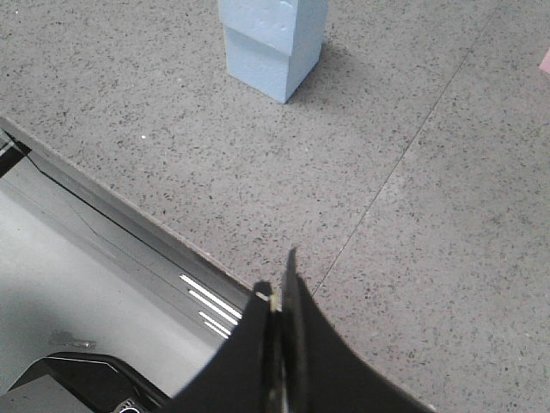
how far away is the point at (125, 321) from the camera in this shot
1.085 m.

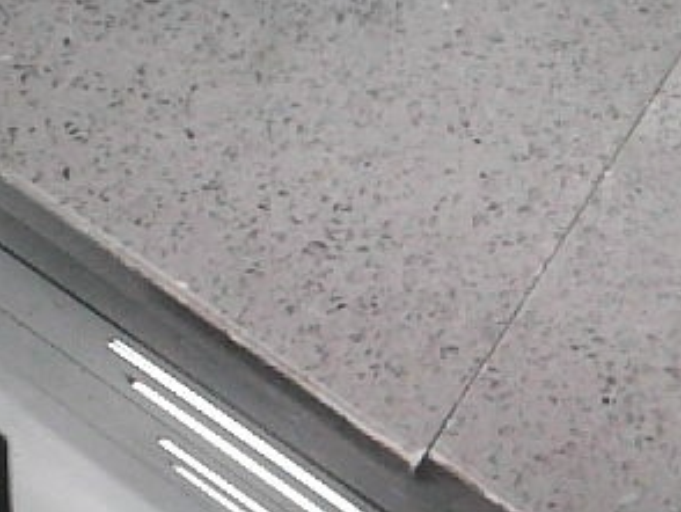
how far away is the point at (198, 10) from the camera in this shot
0.332 m.

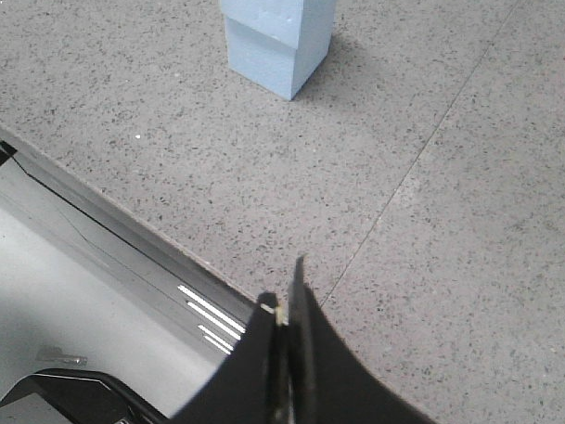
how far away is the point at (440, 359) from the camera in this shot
0.282 m.

